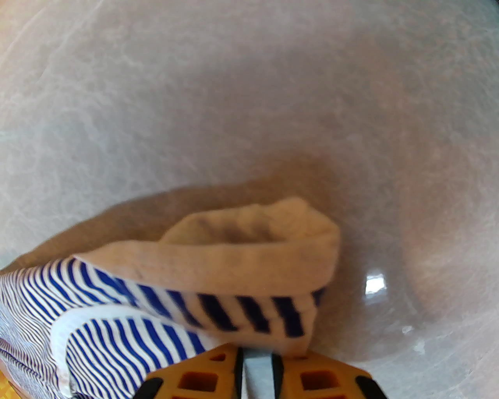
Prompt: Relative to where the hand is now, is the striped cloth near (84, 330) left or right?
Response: left

